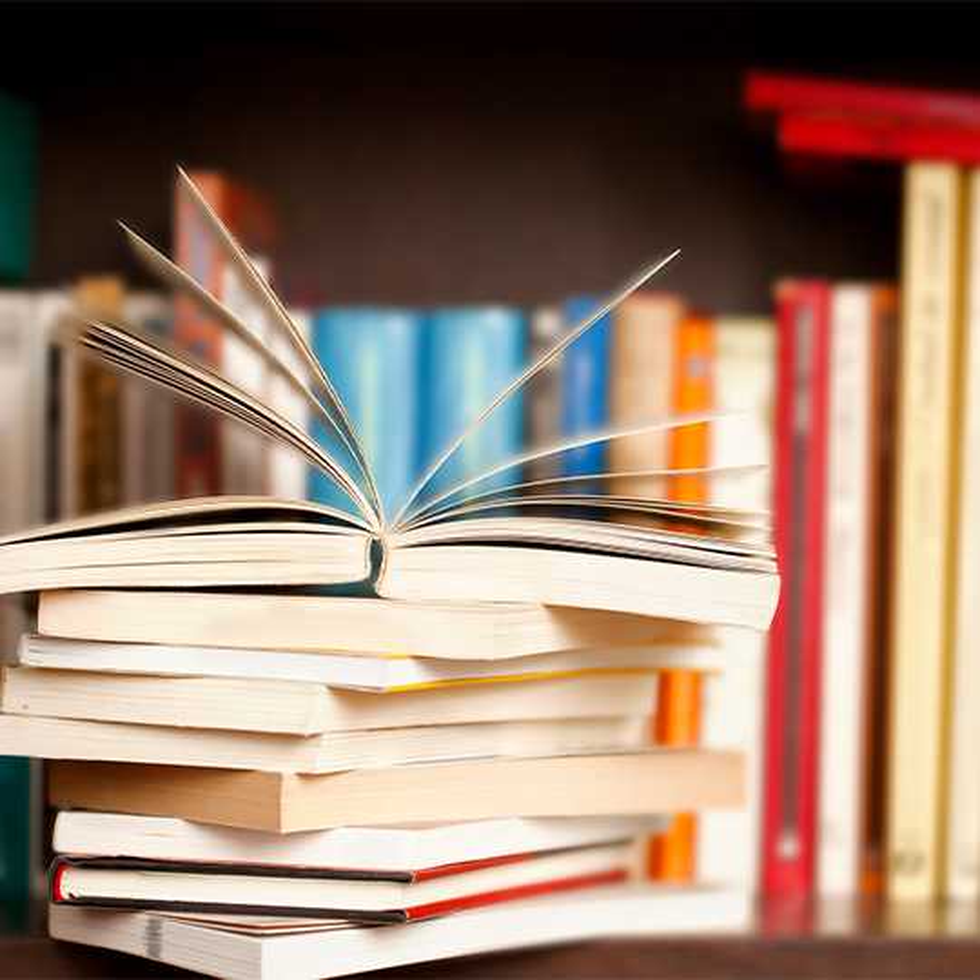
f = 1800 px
The span of the red book at [799, 585] along its longest direction is 20.4cm.
Looking through the camera, the white book at [347, 666] is about 47.5cm away.
The object referred to as the white book at [347, 666] is roughly 18.7cm long.
Measured from the camera, the book with orange spine at [694, 490] is 61.0cm away.
A ruler laid along the yellow book at [921, 527] would read about 23.9cm.
Along the camera's viewing axis, the red book at [799, 585] is 60.0cm out.
